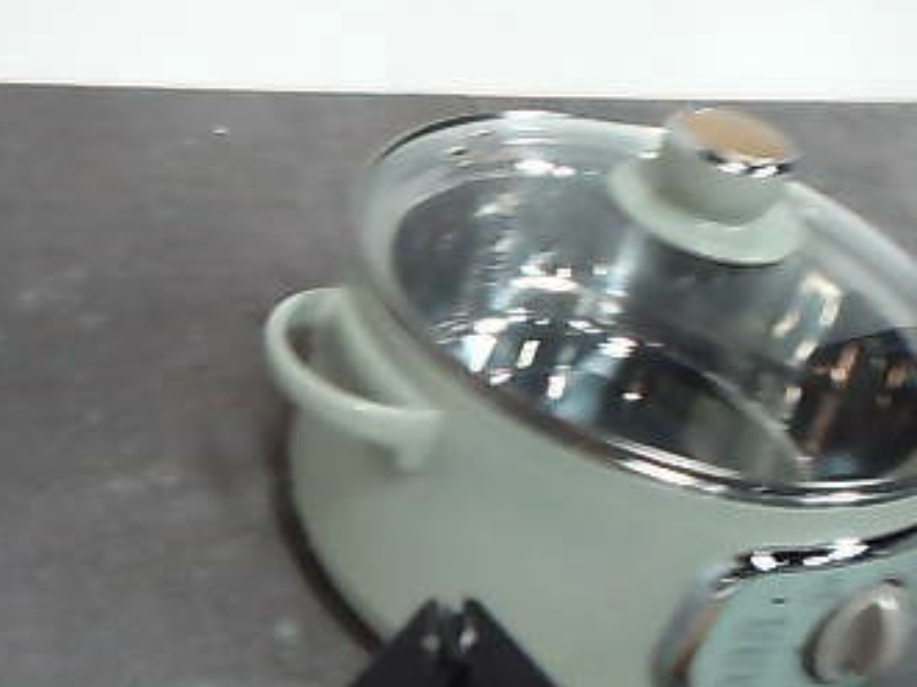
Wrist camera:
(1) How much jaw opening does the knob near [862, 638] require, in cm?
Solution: ~3.4 centimetres
